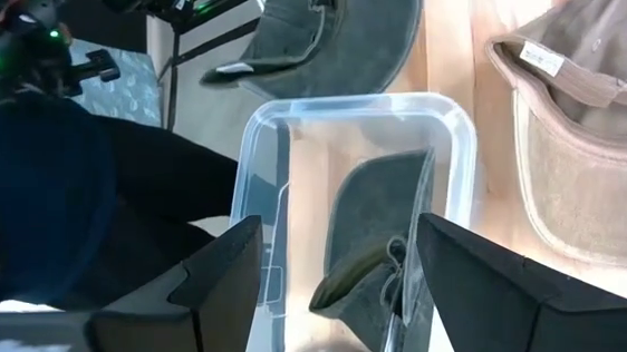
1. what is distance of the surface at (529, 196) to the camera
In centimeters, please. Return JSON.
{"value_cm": 27.3}
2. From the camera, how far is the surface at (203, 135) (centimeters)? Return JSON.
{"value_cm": 204.8}
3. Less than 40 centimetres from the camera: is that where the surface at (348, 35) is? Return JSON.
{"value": true}
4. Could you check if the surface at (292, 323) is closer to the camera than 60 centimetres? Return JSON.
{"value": true}
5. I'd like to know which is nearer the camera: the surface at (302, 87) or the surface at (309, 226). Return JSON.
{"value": "surface at (302, 87)"}
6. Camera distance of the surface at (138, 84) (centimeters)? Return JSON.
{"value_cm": 223.8}
